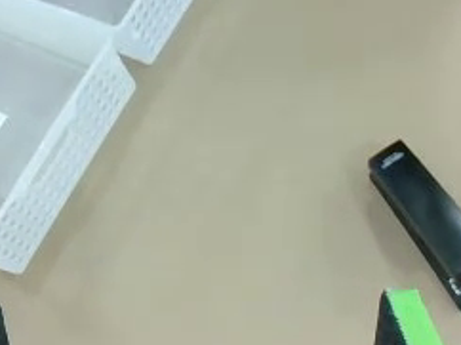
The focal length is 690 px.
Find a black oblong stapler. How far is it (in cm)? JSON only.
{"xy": [458, 254], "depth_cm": 38.4}
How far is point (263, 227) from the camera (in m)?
0.501
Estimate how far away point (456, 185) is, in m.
0.460
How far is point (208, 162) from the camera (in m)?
0.544
